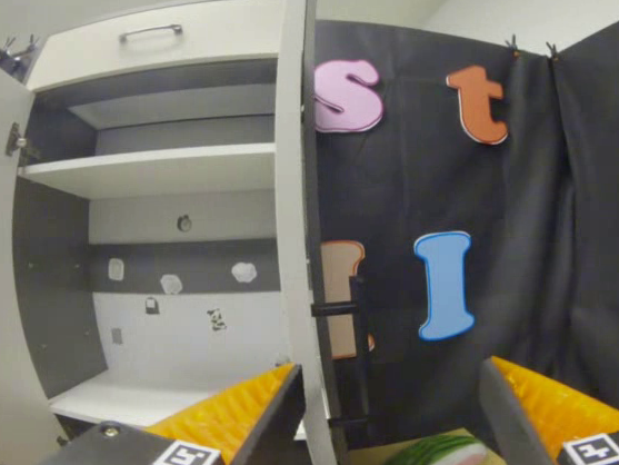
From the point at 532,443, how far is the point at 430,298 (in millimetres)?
790

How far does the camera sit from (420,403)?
2.644 feet

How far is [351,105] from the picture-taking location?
0.819m

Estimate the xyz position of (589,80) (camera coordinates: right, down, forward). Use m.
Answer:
(0.845, -0.546, 0.761)

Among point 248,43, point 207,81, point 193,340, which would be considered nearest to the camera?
point 248,43

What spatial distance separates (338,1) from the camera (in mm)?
1996

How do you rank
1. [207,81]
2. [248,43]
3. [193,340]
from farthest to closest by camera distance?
[193,340]
[207,81]
[248,43]

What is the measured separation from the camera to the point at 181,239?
2.369 ft

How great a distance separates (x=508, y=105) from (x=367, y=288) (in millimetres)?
752

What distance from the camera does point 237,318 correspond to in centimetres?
75.1

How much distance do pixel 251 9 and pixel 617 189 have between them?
39.38 inches

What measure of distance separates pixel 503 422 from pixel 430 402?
2.825 ft

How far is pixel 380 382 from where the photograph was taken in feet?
2.626

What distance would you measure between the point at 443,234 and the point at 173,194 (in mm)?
636

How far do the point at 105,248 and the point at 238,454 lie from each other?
71.4cm

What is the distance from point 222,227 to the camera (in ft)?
2.444

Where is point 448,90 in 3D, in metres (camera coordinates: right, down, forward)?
(0.375, -0.456, 0.874)

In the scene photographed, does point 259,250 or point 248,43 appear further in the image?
point 259,250

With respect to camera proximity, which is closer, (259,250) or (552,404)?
(552,404)

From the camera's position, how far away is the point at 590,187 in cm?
78.7

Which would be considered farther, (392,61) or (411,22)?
(411,22)

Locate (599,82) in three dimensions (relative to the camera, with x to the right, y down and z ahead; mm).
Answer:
(851, -523, 723)

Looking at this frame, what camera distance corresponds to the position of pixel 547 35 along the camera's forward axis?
1016mm
